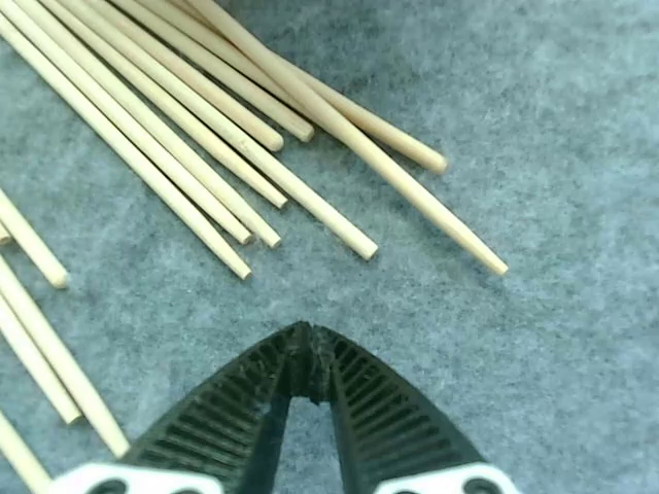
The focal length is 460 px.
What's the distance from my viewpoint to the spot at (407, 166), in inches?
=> 5.7 in
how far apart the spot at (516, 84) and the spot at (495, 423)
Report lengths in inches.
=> 4.1 in
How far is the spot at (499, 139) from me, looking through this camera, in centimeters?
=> 14.5 cm
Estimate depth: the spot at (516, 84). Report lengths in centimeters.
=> 14.8 cm
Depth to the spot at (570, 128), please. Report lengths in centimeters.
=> 14.4 cm
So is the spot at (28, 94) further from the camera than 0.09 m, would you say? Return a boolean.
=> True
